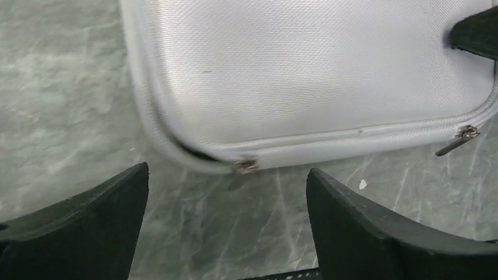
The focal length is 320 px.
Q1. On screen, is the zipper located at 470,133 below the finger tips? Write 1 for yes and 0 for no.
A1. 0

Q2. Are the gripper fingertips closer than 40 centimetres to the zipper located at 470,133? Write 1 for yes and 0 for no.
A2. 1

